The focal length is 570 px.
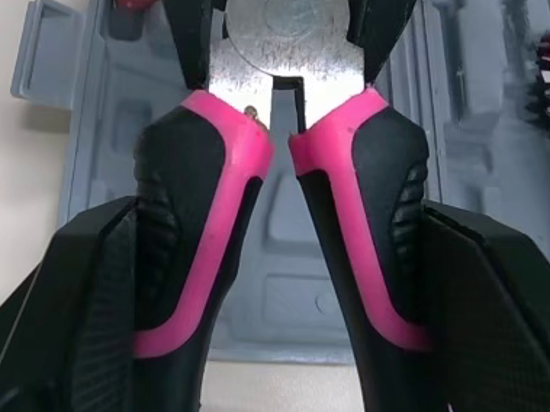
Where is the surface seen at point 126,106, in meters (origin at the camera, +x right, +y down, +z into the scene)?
(-0.054, -0.037, 0.205)

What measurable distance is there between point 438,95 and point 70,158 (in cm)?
14.4

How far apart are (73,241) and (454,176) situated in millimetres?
175

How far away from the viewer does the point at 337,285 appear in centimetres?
8.7

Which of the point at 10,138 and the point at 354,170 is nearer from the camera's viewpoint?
the point at 354,170

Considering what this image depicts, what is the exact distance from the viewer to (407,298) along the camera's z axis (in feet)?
0.273

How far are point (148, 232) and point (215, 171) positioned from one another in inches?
0.53

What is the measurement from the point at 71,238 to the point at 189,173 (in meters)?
0.019

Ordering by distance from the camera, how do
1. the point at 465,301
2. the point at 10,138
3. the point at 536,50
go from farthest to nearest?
1. the point at 536,50
2. the point at 10,138
3. the point at 465,301

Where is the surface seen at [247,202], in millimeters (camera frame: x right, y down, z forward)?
(-4, -1, 88)

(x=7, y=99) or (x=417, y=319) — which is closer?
(x=417, y=319)

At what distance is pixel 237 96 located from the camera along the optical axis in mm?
93

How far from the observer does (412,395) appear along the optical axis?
0.291ft

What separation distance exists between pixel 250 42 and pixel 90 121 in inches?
4.68

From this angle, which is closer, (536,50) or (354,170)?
(354,170)

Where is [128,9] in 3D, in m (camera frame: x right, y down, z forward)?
(-0.057, -0.078, 0.216)

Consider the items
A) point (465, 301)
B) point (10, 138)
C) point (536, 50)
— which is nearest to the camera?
point (465, 301)

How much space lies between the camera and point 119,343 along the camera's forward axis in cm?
8.1

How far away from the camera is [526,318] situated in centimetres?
6.5

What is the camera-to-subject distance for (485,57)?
9.34 inches

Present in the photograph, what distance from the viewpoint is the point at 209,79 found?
94 mm

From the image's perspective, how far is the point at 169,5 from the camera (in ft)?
0.296
